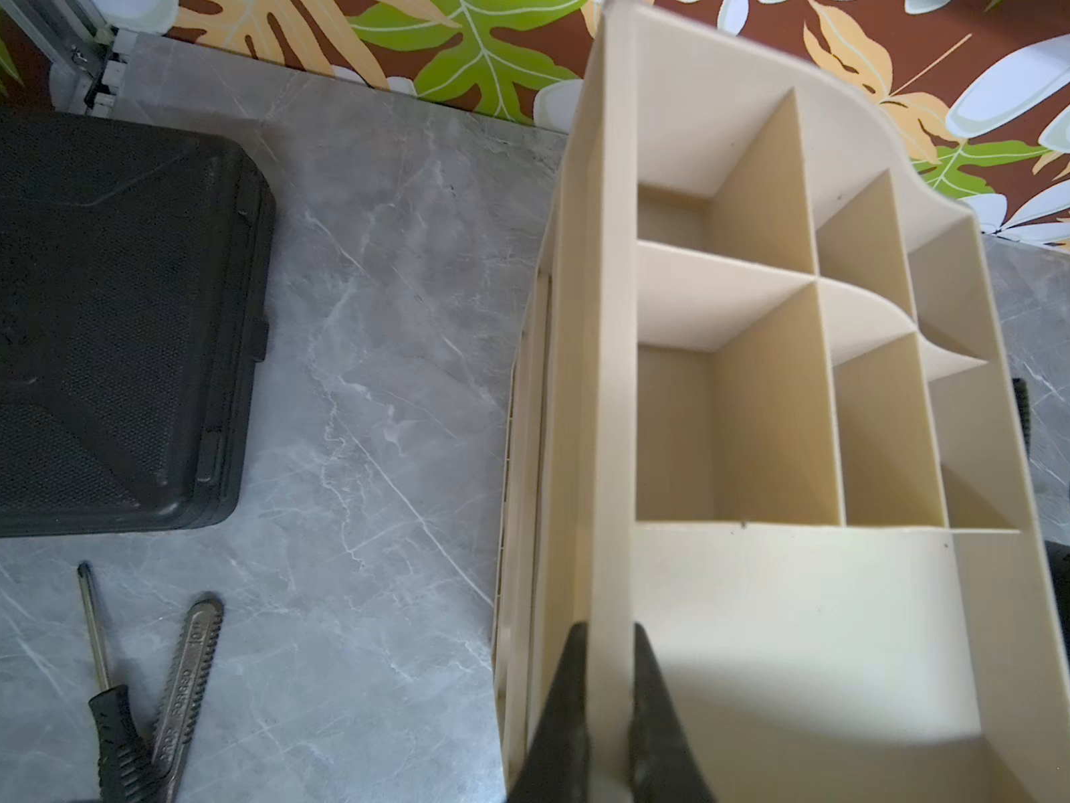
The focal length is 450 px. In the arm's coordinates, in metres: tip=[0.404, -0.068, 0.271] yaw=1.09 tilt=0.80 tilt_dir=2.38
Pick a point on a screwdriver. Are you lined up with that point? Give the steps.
Screwdriver: at (127, 776)
Going straight down, the gripper lands at: (506, 574)
Gap right in the picture: about -0.196 m
Gap up in the picture: about -0.091 m
Picture right, in the arm's axes = (cos(yaw), sin(yaw)) = (cos(1.09), sin(1.09)) = (0.462, 0.887)
Picture up, in the arm's axes = (-sin(yaw), cos(yaw)) = (-0.887, 0.462)
Move = gap right * picture right + gap up * picture up = -0.196 * (0.462, 0.887) + (-0.091) * (-0.887, 0.462) = (-0.010, -0.216) m
Goal = tip + move = (0.404, -0.068) + (-0.010, -0.216) = (0.394, -0.284) m
Length of the move = sqrt((-0.010)^2 + (-0.216)^2) = 0.216 m
Lined up (within 0.02 m)? 0.216 >= 0.02, so no
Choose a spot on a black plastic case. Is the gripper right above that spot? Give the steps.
Black plastic case: at (118, 219)
Going straight down, the gripper lands at: (506, 574)
Gap right in the picture: about -0.241 m
Gap up in the picture: about 0.191 m
Picture right, in the arm's axes = (cos(yaw), sin(yaw)) = (cos(1.09), sin(1.09)) = (0.462, 0.887)
Picture up, in the arm's axes = (-sin(yaw), cos(yaw)) = (-0.887, 0.462)
Move = gap right * picture right + gap up * picture up = -0.241 * (0.462, 0.887) + 0.191 * (-0.887, 0.462) = (-0.281, -0.126) m
Goal = tip + move = (0.404, -0.068) + (-0.281, -0.126) = (0.123, -0.194) m
Length of the move = sqrt((-0.281)^2 + (-0.126)^2) = 0.308 m
Lined up (within 0.02 m)? 0.308 >= 0.02, so no
